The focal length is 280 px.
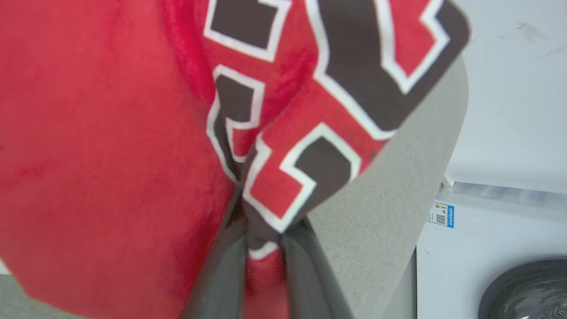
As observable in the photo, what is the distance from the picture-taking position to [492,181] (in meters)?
0.902

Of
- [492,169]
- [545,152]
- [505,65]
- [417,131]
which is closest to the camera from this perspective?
[417,131]

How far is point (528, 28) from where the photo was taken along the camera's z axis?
1.628 feet

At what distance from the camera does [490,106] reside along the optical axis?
0.672 m

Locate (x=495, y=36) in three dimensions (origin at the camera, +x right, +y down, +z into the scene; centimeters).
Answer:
(38.8, -22.5, 53.6)

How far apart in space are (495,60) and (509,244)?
52.7 centimetres

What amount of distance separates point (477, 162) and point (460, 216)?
17.1cm

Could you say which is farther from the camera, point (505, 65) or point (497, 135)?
point (497, 135)

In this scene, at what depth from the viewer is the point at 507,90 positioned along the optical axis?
0.616 m

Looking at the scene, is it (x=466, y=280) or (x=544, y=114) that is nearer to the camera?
(x=544, y=114)

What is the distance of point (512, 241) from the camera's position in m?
0.790

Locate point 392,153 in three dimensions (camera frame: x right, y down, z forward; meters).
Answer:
(0.100, -0.006, 0.268)

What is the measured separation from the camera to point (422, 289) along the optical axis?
3.271 feet

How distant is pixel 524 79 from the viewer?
0.578m

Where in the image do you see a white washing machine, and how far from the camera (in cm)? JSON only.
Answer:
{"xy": [524, 285], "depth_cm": 75.8}

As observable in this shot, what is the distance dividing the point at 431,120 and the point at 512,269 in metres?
0.743

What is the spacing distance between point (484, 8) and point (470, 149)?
442 mm

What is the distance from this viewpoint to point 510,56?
55.3 cm
